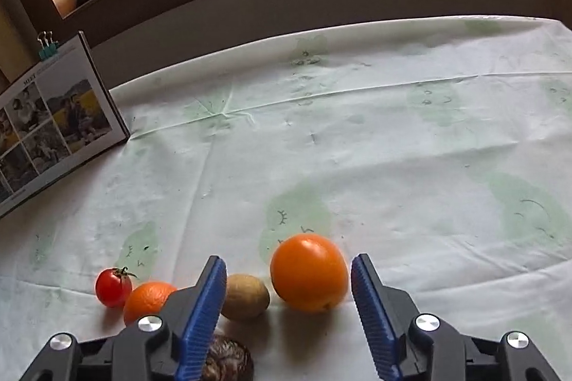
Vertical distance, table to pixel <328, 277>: 2.6 cm
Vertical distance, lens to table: 15.9 cm
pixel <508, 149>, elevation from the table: 0.0 cm
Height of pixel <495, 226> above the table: 0.0 cm
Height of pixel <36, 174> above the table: 2.1 cm
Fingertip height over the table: 4.3 cm
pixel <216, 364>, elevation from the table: 2.2 cm
